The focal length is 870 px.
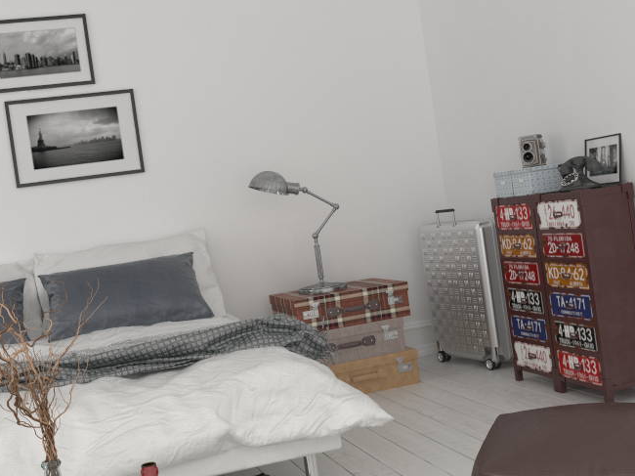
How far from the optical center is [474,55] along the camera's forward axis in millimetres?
4971

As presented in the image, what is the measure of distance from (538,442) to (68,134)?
3.53 m

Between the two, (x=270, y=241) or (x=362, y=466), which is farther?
(x=270, y=241)

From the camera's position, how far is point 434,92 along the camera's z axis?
5505 mm

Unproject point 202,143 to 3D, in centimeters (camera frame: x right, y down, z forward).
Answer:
(-68, -56, 509)

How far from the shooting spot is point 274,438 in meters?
2.74

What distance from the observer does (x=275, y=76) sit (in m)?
5.23

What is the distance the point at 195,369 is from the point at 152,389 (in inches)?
7.6

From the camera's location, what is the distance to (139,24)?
4.98 m

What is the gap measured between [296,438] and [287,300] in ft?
6.25

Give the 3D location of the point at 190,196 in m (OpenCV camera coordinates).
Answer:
(-0.75, -0.24, 5.06)

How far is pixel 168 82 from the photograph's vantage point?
5.03m

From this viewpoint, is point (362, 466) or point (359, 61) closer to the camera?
point (362, 466)

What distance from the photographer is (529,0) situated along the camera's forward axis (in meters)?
4.39

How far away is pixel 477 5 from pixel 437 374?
2.07m

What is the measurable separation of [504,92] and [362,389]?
1.77 meters

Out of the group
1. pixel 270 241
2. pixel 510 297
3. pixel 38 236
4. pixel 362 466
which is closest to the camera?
pixel 362 466

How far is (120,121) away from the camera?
4.93 metres

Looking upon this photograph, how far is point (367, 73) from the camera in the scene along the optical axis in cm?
542

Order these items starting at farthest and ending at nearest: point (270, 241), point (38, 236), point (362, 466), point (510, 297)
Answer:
point (270, 241), point (38, 236), point (510, 297), point (362, 466)

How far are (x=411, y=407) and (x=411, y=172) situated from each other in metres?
1.78

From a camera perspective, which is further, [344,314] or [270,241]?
[270,241]

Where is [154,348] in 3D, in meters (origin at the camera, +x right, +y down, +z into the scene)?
(-0.59, 0.40, 3.13)
